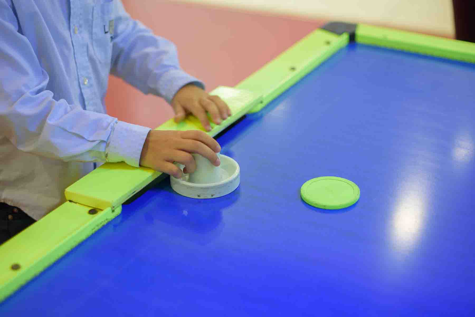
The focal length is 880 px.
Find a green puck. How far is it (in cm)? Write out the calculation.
Location: (330, 192)
Opposite edges: (300, 191), (359, 193)
Span in the image = √((359 − 300)² + (193 − 191)²) = 59 px
Physical span ≈ 8.2 cm
Depth = focal length × physical span ÷ span in the image = 880 × 8.2 ÷ 59 = 122.3 cm
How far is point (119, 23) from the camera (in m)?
1.58
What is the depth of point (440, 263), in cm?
110.9
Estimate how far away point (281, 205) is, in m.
1.21
